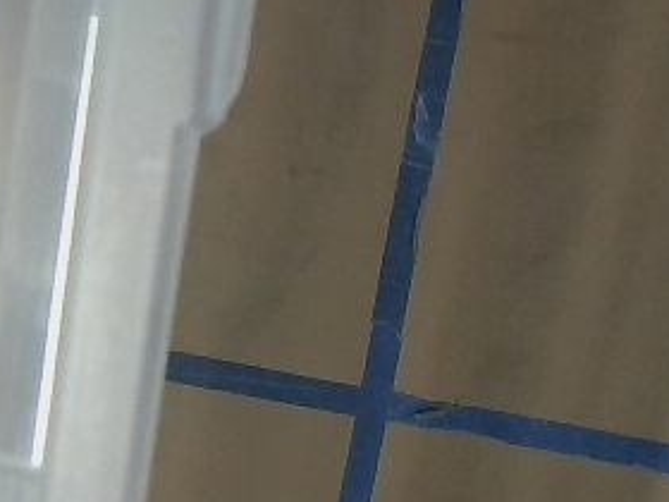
Q: From this vantage point, how far off is the surface at 655,354?
A: About 13.3 inches.
Q: From this vantage point, how far off is the surface at 471,311?
A: About 13.5 inches.
Q: From this vantage point, how far off is the surface at 605,264?
A: About 13.2 inches.
